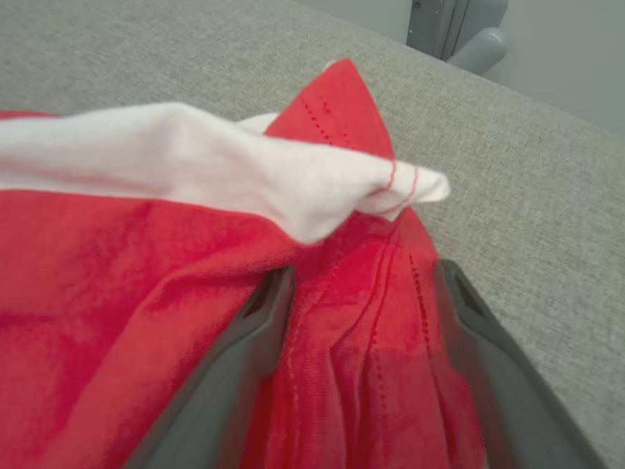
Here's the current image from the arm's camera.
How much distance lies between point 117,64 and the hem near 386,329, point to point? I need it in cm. 14.2 centimeters.
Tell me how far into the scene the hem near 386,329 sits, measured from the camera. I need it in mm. 92 millimeters.
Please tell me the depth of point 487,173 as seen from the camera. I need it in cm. 11.9 centimeters.
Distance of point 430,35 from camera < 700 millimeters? Yes.
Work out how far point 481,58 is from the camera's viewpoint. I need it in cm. 39.4 centimeters.
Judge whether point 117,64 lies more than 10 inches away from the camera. No.
